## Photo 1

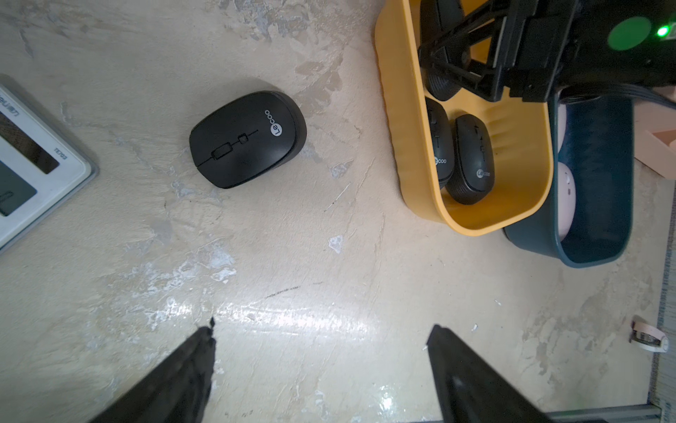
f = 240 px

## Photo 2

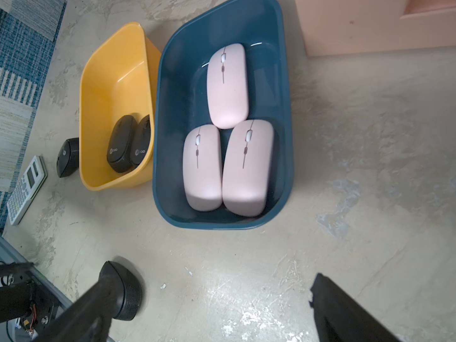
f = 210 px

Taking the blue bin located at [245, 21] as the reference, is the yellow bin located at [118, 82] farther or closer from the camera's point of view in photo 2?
Farther.
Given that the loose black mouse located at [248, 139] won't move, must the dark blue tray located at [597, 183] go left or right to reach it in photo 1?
Left.
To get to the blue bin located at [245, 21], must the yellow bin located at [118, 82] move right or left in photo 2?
Right.
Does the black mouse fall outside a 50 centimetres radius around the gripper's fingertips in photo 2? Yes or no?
No.
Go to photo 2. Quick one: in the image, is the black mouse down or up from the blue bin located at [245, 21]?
Down.
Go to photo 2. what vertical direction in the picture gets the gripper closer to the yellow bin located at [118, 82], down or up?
Up.
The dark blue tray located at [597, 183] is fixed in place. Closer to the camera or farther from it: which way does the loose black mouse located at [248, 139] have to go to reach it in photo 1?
Farther.
